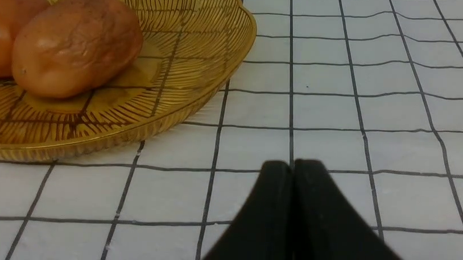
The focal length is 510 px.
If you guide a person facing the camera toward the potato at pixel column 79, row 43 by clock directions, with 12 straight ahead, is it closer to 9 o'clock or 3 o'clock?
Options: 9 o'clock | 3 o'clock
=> 3 o'clock
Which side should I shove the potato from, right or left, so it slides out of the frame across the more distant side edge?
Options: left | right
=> left
